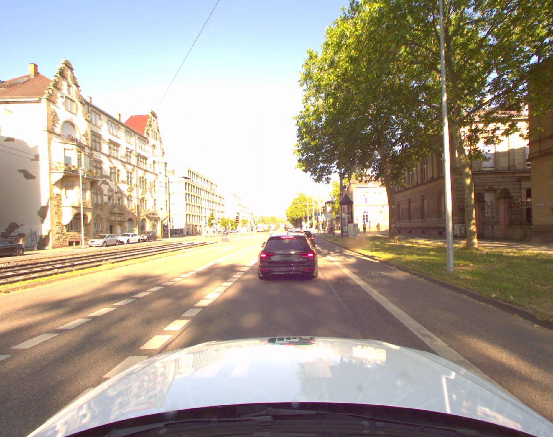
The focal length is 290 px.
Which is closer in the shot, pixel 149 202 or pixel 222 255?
pixel 222 255

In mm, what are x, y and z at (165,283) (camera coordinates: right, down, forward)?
(-3183, 1868, 8310)

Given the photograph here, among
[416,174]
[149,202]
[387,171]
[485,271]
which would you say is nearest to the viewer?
[485,271]

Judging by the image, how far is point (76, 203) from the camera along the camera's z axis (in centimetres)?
3436

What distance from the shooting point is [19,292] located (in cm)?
740

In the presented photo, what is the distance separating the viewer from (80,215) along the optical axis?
106 feet

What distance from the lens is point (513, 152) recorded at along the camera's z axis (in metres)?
23.0

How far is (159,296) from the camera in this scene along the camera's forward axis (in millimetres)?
6790

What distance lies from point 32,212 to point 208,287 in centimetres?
3450

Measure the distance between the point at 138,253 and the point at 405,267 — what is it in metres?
19.4

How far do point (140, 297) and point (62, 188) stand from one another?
113 ft

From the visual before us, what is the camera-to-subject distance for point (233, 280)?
28.7ft

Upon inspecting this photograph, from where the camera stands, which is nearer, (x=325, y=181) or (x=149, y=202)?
(x=325, y=181)

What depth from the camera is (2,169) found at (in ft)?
106

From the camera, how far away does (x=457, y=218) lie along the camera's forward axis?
23.4 meters

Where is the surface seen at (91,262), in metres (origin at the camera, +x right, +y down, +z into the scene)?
(-9.94, 2.40, 15.79)

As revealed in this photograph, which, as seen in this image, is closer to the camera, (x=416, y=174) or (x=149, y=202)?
(x=416, y=174)

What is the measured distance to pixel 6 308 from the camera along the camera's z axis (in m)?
5.86

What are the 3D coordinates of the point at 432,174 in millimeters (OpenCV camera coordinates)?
(15352, -4247, 27651)

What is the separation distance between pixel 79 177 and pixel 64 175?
197 centimetres

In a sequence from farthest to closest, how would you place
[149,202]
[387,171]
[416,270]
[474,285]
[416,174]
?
[149,202], [416,174], [387,171], [416,270], [474,285]

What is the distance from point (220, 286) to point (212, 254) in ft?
32.9

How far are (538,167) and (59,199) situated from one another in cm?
4280
